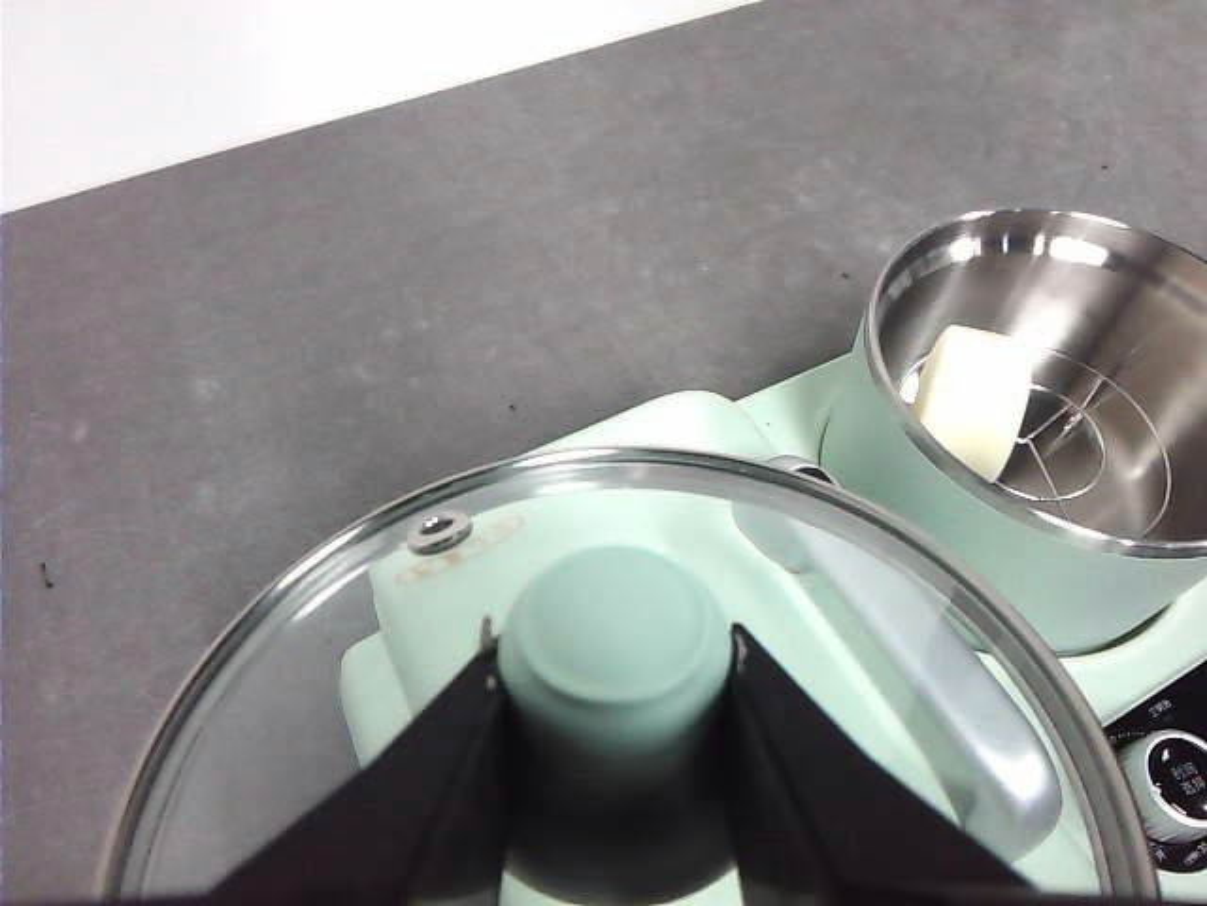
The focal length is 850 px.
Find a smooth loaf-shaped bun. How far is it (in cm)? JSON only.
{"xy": [975, 397], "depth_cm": 31.7}
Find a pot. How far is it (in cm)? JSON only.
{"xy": [1132, 284], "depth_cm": 34.5}
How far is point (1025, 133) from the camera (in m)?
0.608
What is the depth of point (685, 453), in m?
0.192
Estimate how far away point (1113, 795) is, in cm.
13.9
